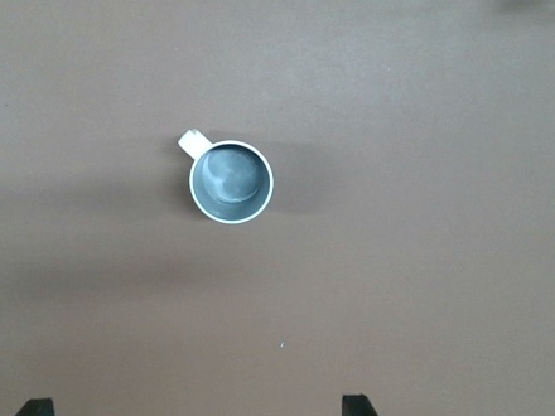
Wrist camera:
The cup near (231, 173) is the target. How far do I shift sideways and vertically to align? Round it. Write numbers in words. right one inch; up three inches
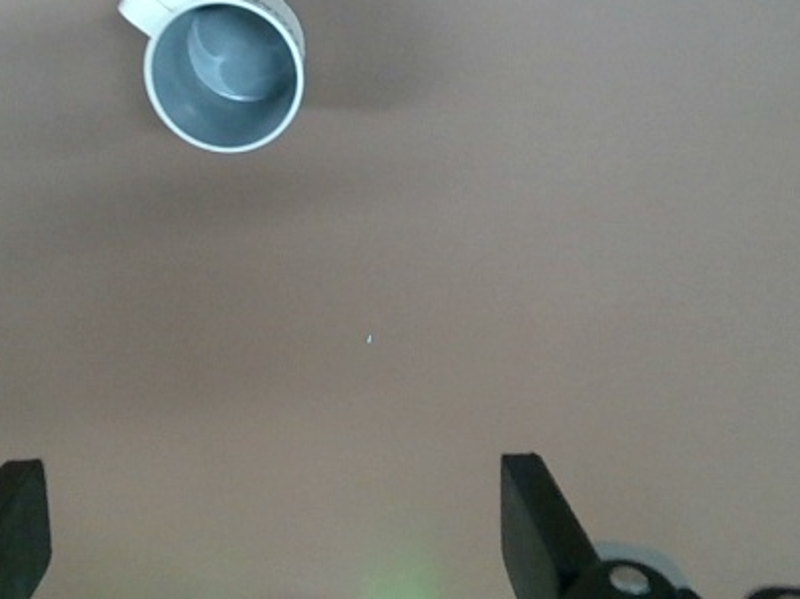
The cup near (228, 48) is the target. How far do I shift sideways and vertically to align? Round it. Write numbers in words. left two inches; up four inches
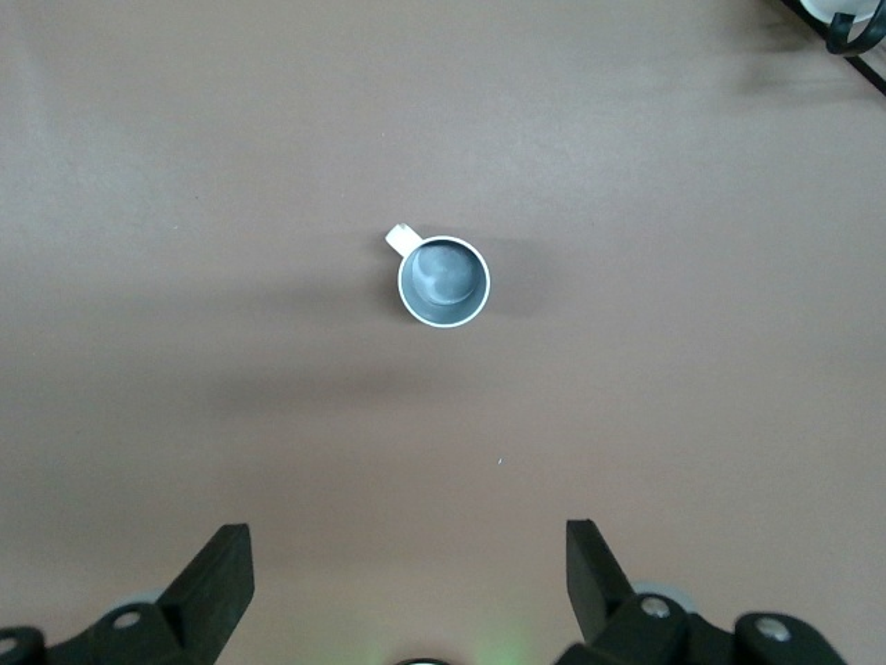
The cup near (445, 273) is the target. How far do I shift sideways and vertically to align? Round it. Write numbers in words. right one inch; up three inches
